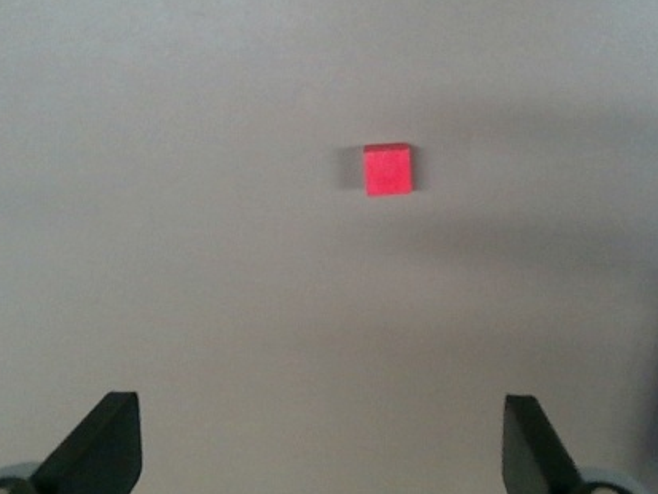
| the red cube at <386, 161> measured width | 0.034m |
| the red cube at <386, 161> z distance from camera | 0.465m |
